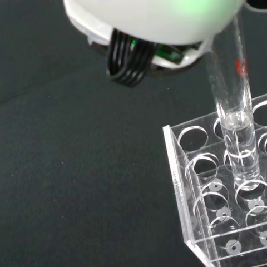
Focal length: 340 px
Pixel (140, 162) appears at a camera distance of thirty-one centimetres.
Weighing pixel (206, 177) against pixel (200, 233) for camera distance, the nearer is pixel (200, 233).
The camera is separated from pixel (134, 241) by twenty-seven centimetres.
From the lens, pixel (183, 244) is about twenty-five centimetres away.
